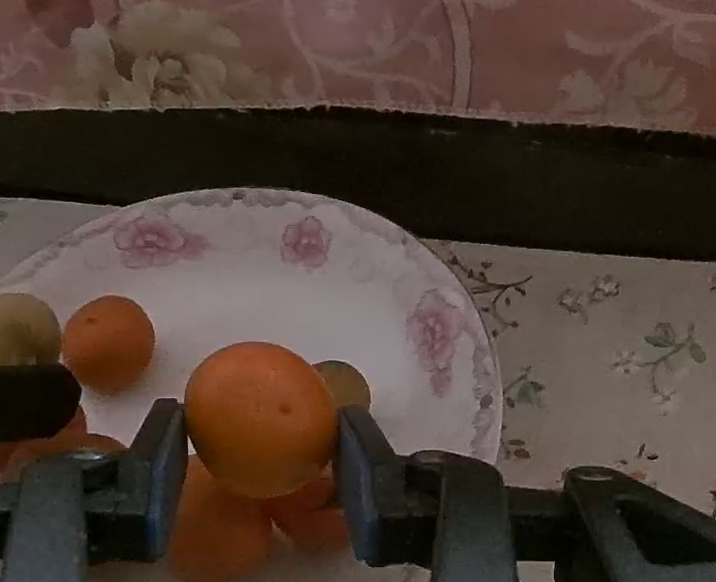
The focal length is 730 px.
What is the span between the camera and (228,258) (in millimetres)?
265

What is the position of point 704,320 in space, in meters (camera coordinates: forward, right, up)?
(0.239, 0.121, -0.012)

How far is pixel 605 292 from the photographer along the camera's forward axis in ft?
0.833

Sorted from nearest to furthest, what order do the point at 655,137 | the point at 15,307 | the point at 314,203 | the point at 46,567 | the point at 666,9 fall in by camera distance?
the point at 46,567, the point at 15,307, the point at 666,9, the point at 655,137, the point at 314,203

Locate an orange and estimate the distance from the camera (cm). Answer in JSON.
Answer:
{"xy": [262, 418], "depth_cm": 13.3}

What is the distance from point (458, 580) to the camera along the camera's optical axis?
0.235ft

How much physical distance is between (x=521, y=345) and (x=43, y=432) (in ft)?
0.502

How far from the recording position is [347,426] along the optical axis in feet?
0.424

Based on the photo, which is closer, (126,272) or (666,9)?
(666,9)

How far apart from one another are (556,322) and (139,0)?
18.9 cm

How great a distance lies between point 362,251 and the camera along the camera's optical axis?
0.247 meters

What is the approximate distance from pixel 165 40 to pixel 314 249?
0.095m

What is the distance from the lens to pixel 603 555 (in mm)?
74

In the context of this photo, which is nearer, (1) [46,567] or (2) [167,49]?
(1) [46,567]

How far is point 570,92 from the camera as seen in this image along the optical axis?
0.228m

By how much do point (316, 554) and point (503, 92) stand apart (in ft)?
0.504

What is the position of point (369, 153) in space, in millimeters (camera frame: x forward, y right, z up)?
(264, 5, 49)

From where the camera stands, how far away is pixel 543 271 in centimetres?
26.4
